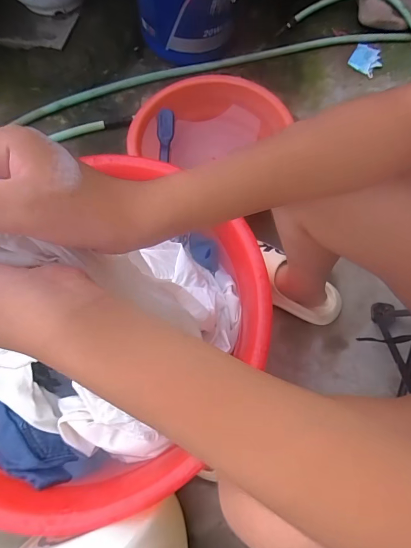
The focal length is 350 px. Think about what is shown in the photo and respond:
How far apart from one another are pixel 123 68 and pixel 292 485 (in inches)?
42.47

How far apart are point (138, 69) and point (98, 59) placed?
0.110 metres

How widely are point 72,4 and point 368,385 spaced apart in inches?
47.72

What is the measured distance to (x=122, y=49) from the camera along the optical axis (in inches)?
37.18

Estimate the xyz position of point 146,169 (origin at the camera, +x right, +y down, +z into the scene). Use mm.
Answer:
(-109, -205, 655)

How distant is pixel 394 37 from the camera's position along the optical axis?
91.3cm

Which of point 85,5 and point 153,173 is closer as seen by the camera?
point 153,173

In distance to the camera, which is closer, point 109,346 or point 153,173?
point 109,346

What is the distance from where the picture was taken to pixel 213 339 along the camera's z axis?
1.969 ft

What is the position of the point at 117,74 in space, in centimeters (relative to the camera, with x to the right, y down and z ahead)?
(-24.3, -56.7, 94.8)

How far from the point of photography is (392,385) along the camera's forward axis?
2.175 feet

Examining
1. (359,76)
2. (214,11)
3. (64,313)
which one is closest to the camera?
(64,313)

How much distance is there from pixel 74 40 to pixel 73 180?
3.257 ft

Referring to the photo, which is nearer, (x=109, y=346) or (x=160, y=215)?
(x=109, y=346)

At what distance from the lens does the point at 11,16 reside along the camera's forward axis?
0.923 m

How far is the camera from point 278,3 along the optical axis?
93.6 centimetres

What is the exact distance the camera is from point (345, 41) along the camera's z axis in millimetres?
926

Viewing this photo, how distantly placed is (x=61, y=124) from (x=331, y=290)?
31.20 inches

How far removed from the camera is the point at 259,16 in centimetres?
89.4

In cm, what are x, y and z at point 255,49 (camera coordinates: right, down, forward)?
(15.1, -66.6, 95.4)

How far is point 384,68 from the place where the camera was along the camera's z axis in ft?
2.916

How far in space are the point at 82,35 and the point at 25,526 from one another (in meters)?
1.060

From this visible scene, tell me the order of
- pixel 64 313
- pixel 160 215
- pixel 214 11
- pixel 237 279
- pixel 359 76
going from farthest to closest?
pixel 359 76
pixel 214 11
pixel 237 279
pixel 160 215
pixel 64 313
